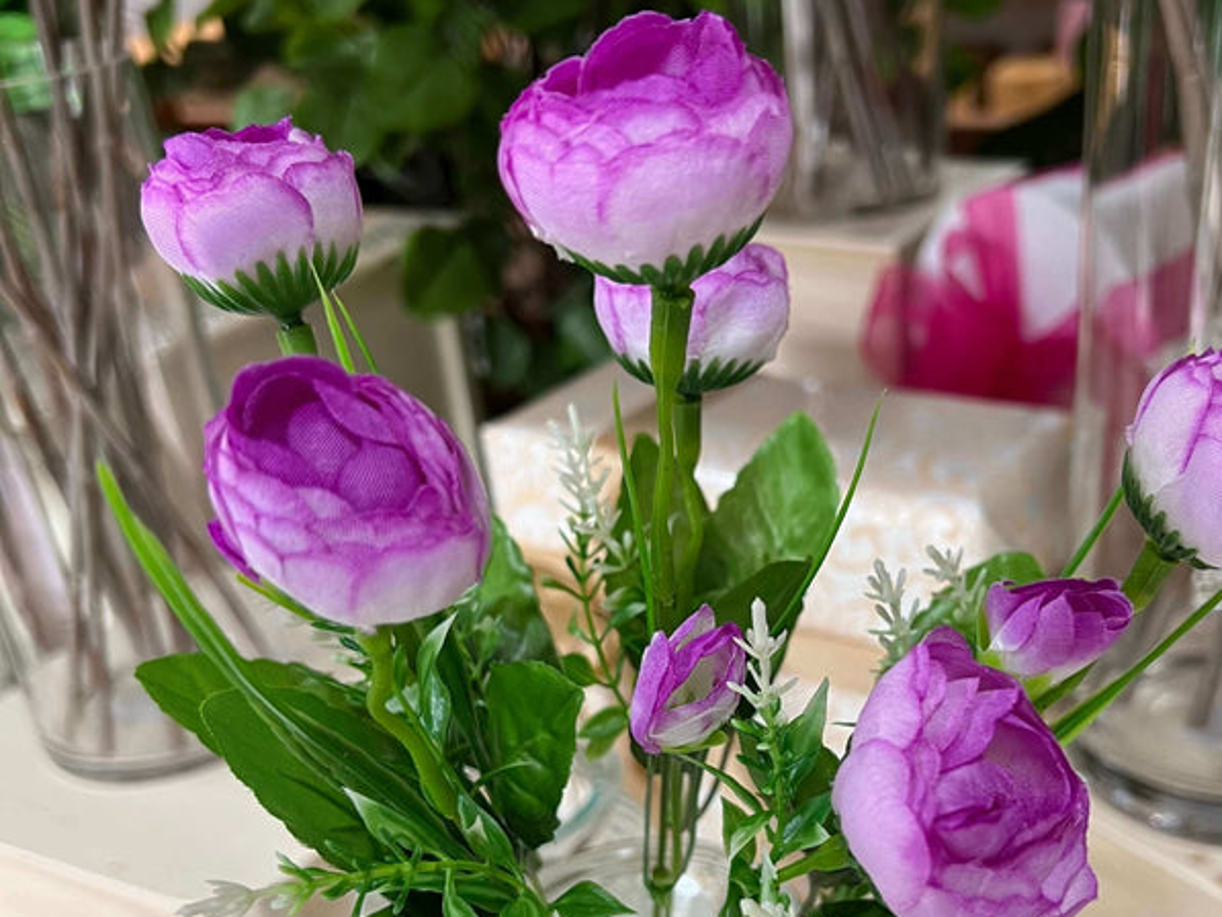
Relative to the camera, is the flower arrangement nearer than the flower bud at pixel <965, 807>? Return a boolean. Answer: false
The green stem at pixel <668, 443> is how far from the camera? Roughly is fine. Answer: ~16in
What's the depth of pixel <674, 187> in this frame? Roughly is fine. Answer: ~14in
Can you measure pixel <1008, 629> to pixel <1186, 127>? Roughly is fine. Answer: ~10in
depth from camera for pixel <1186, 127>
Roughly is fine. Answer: ~23in
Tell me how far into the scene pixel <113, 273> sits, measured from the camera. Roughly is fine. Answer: ~25in
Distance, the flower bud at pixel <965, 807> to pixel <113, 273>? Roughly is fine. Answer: ~15in
